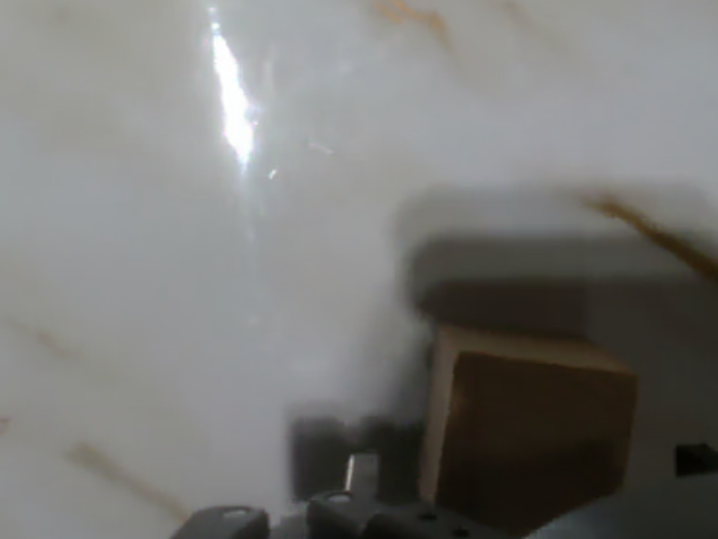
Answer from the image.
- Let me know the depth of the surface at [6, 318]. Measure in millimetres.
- 269mm.
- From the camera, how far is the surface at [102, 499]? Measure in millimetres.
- 274mm.
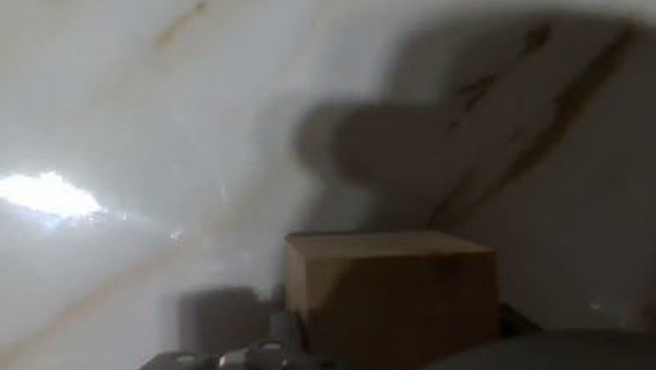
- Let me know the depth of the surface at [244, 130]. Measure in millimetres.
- 243mm.
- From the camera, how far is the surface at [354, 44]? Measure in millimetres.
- 250mm.
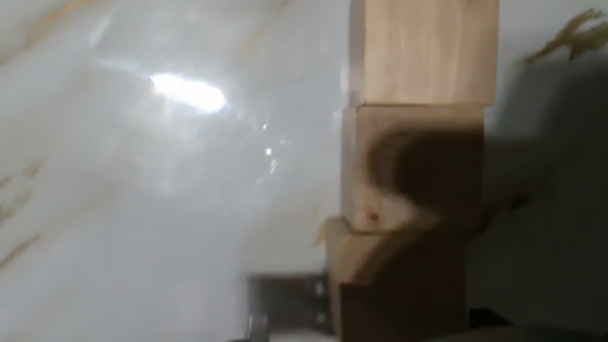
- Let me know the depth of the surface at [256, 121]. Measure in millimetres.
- 271mm.
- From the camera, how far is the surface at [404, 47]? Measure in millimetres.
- 222mm.
